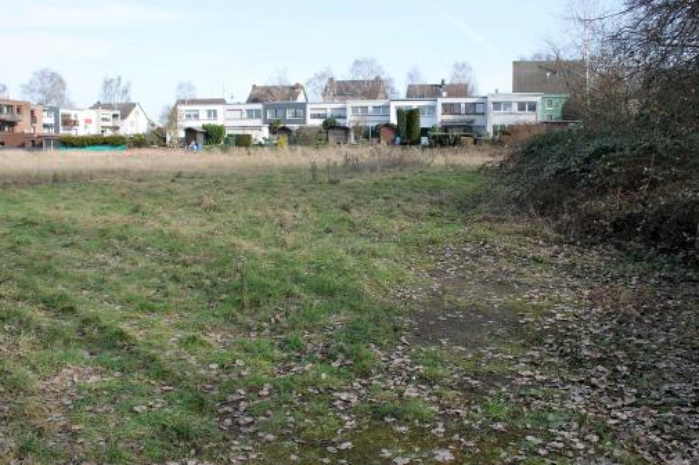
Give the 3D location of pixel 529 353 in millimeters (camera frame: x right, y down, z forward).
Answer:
(1813, 1219, 6786)

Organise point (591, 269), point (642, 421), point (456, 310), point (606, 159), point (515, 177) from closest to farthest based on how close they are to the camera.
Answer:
point (642, 421) < point (456, 310) < point (591, 269) < point (606, 159) < point (515, 177)

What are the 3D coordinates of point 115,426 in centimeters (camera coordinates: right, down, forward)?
(-169, 140, 489)

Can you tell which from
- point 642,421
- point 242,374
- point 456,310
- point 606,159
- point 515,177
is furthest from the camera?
point 515,177

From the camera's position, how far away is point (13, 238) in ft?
36.9

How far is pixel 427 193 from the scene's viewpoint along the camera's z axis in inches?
740

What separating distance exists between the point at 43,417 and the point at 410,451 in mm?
2670

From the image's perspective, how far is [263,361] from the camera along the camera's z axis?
21.0ft

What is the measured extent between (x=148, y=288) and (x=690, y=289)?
709cm

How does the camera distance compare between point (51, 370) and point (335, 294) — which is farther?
point (335, 294)

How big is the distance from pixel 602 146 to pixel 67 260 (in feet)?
33.4

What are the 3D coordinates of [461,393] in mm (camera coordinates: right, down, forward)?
(963, 1384, 5791)

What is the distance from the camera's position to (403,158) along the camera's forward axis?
95.8 feet

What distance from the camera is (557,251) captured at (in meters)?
11.6

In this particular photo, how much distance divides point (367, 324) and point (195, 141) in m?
59.6

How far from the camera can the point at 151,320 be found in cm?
740

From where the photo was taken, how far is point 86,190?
19055mm

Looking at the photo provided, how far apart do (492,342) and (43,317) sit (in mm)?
4770

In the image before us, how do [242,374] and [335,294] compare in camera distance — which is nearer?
[242,374]

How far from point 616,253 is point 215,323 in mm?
7031

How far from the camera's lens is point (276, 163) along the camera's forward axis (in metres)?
30.1

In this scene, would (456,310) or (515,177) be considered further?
(515,177)

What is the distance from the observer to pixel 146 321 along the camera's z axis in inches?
289
